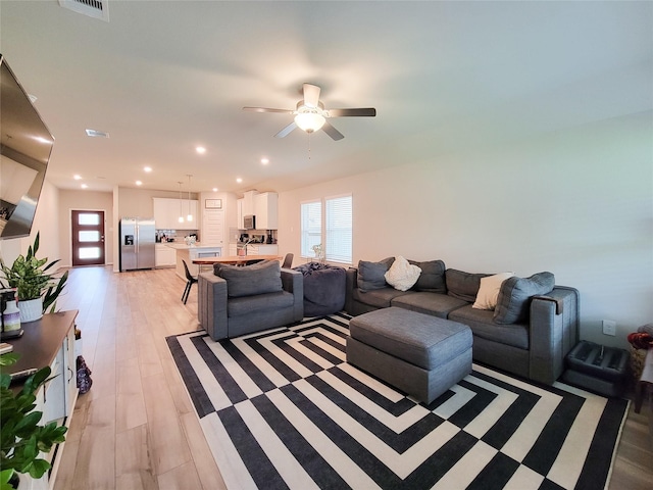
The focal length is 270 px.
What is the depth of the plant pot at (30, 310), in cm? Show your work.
Opposite edges: (19, 312), (42, 307)
True size ≈ 15.0 cm
Size in the image = √((42 - 19)² + (312 - 307)²) = 24 px
Distance = focal length × true size / size in the image = 270 × 15.0 / 24 = 168.8 cm
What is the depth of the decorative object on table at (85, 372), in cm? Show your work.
Opposite edges: (81, 355), (82, 395)
True size ≈ 32.2 cm
Size in the image = √((82 - 81)² + (395 - 355)²) = 40 px
Distance = focal length × true size / size in the image = 270 × 32.2 / 40 = 217.3 cm
